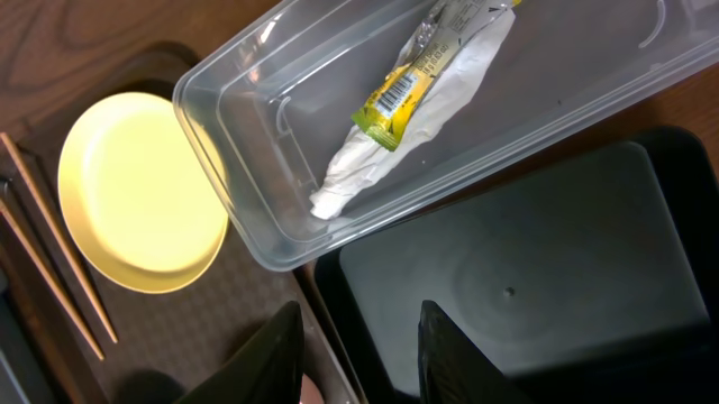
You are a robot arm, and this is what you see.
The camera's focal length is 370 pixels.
Input: From the tips of the fingers, how far forward along the approach axis is the yellow plate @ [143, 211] (centimetres)? Roughly is fine.
Output: 24 cm.
Input: In order to align with the yellow plate, should the arm translate left or right?
Output: Left.
Input: How far past the fingertips, in the pointing direction, is the white napkin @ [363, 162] (centimetres)? Roughly is fine.
Output: 20 cm.
Input: Could you work out how far sideways the hand must move to line up with the black tray @ [565, 263] (centimetres)? Roughly is fine.
Output: Right 16 cm.
Input: Please check if the fingers are aligned to the white napkin within 4 cm.
Output: Yes.
